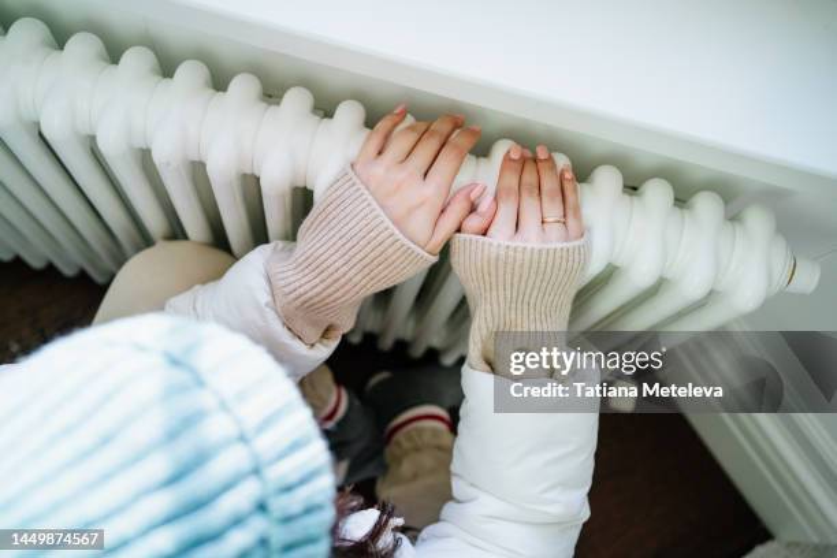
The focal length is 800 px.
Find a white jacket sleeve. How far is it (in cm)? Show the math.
Position in the image: (252, 312)
Opposite edges: (198, 285), (324, 360)
Apparent span = √((324 - 198)² + (360 - 285)²) = 147 px
Actual span ≈ 11.6 cm
Distance = focal length × actual span / apparent span = 800 × 11.6 / 147 = 63.1 cm
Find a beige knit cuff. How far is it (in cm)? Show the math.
Position in the image: (339, 261)
Opposite edges: (287, 326), (382, 211)
Apparent span = √((382 - 287)² + (326 - 211)²) = 149 px
Actual span ≈ 11.3 cm
Distance = focal length × actual span / apparent span = 800 × 11.3 / 149 = 60.7 cm
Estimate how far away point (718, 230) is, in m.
0.629
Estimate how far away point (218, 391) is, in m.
0.407
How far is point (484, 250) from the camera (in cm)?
60.2
